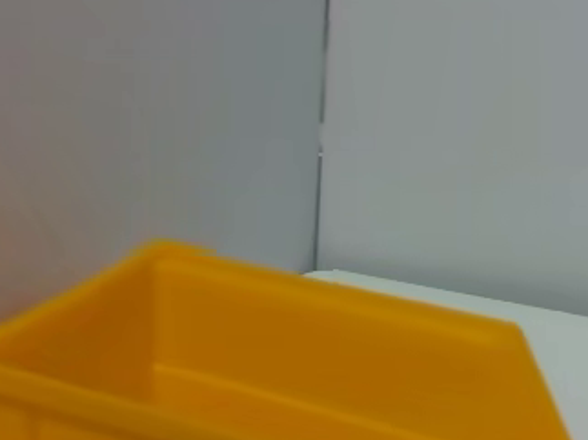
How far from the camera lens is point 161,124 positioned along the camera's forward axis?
1.898 feet

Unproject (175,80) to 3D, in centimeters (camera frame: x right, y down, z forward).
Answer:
(-6.2, -7.3, 58.6)

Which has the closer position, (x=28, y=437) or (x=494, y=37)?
(x=28, y=437)

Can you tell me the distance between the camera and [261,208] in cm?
72.8

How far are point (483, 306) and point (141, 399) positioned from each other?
0.32 meters

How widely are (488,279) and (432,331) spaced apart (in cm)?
34.7

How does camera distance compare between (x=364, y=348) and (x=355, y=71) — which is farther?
(x=355, y=71)

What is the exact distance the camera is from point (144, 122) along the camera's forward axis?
562 mm

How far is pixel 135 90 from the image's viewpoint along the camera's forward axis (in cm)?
54.9

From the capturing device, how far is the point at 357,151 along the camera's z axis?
807 mm

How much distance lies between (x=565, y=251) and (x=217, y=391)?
13.74 inches

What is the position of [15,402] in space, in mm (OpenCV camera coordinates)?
(-103, 68, 416)

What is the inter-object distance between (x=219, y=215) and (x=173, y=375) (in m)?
0.15

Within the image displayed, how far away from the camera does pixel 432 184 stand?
79.7 cm

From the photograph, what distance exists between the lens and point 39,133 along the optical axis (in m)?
0.48

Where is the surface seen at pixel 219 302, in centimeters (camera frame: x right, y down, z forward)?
(-3.5, 3.8, 51.3)

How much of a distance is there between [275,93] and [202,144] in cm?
10.6

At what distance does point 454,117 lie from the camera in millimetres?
777

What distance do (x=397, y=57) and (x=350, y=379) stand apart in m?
0.34

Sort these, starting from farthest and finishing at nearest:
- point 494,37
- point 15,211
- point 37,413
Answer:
point 494,37, point 15,211, point 37,413

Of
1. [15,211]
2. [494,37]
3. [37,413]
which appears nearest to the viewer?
[37,413]

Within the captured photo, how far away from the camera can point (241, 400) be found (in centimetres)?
52.2

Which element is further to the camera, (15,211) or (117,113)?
(117,113)
